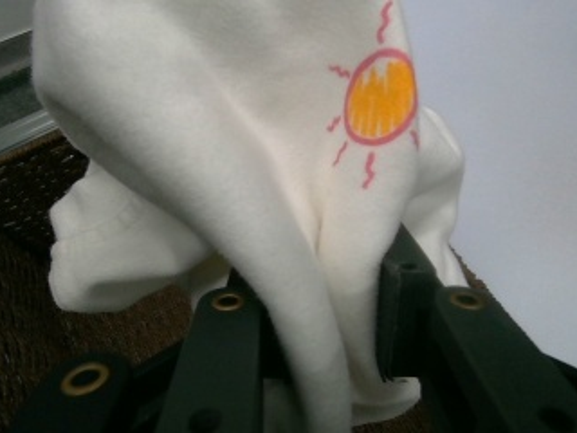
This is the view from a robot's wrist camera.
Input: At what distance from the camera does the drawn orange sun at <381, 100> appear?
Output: 8.0 cm.
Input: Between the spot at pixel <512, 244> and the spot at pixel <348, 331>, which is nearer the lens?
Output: The spot at pixel <348, 331> is nearer.
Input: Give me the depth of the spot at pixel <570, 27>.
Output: Its depth is about 48.5 cm.
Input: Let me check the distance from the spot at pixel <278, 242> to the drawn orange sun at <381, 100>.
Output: My estimate is 3.6 cm.
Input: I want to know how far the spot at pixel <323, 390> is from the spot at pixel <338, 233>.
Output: Estimated: 3.2 cm.
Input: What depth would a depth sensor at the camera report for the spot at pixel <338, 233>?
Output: The depth is 8.1 cm.
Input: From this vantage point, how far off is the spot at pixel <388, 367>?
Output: Looks like 8.0 cm.
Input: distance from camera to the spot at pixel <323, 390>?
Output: Roughly 7.8 cm.
